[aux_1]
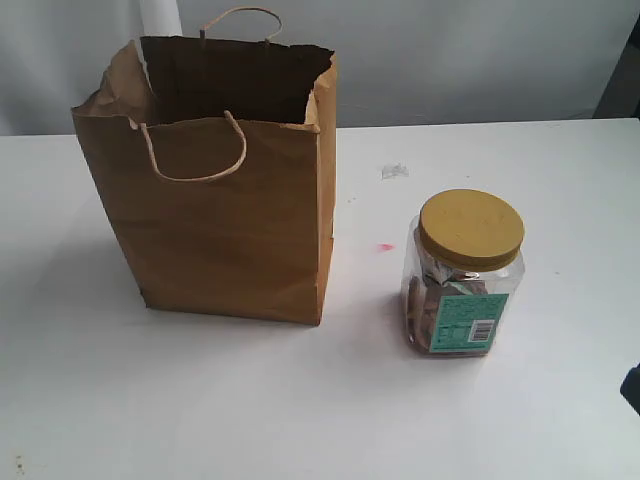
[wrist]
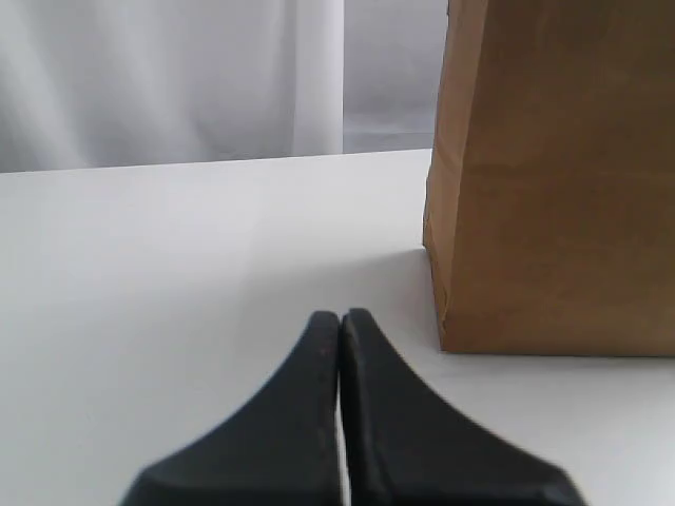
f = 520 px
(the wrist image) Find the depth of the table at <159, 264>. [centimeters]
46.8 centimetres.

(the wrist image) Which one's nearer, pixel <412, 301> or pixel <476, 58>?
Pixel <476, 58>.

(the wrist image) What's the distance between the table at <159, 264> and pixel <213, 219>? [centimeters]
7.9 centimetres.

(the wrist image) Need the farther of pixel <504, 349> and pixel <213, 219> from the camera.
Pixel <213, 219>.

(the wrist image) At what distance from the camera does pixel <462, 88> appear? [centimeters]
30.6 centimetres.

